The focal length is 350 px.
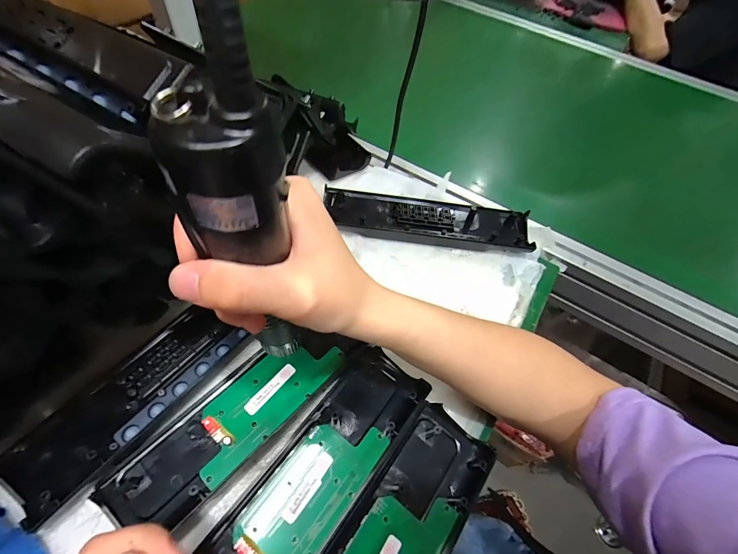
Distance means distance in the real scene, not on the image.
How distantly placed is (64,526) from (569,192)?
1.379 metres

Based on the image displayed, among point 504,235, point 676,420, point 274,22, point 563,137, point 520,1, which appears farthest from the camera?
point 274,22

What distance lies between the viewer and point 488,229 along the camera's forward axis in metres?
0.431

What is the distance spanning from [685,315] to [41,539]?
60.0 centimetres

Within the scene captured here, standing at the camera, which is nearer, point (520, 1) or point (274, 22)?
point (520, 1)

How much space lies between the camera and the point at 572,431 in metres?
0.265

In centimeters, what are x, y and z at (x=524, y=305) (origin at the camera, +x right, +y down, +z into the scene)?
(16.9, 3.1, 38.2)

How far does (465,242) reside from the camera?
0.411m

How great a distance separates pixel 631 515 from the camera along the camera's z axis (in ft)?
0.732

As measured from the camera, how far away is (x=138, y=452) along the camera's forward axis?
265 millimetres

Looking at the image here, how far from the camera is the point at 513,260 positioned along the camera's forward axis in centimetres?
41.5

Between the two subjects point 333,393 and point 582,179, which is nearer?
point 333,393

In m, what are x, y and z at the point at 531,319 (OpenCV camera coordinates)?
(0.173, 0.045, 0.376)

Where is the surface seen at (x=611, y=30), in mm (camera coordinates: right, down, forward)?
(551, -558, 801)

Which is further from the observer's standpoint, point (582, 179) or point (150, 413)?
point (582, 179)

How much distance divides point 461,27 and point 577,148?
0.504m

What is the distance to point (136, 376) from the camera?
29.2 centimetres

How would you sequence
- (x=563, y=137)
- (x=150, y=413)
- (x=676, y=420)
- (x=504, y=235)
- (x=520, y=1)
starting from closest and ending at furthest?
(x=676, y=420) < (x=150, y=413) < (x=504, y=235) < (x=520, y=1) < (x=563, y=137)

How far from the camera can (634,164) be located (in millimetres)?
900

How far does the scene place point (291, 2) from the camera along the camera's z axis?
46.34 inches

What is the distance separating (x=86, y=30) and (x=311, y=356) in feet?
0.946

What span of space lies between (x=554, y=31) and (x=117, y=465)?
1128 mm

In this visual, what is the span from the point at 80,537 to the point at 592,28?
1.180 m
